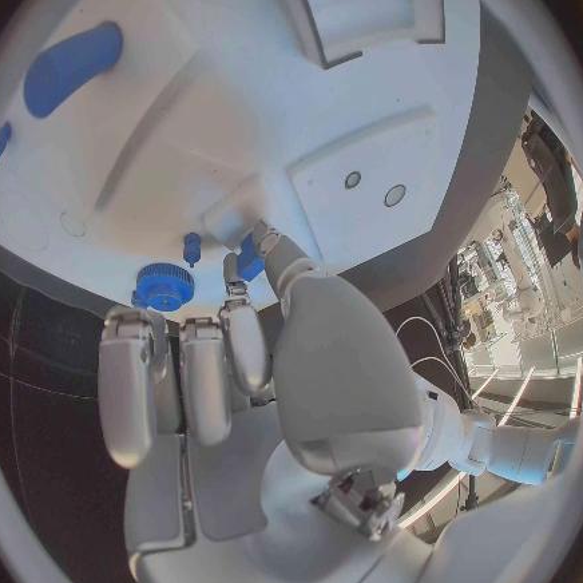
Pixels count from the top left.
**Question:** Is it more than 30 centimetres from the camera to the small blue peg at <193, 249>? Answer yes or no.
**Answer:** no

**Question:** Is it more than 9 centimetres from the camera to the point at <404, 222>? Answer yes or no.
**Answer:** yes

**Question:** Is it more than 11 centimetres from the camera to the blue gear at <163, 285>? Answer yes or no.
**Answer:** yes

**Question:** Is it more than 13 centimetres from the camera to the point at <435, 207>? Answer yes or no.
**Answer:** yes

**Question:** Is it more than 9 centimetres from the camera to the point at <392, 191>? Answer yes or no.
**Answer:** yes

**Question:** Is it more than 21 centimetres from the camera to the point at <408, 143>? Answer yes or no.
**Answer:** no

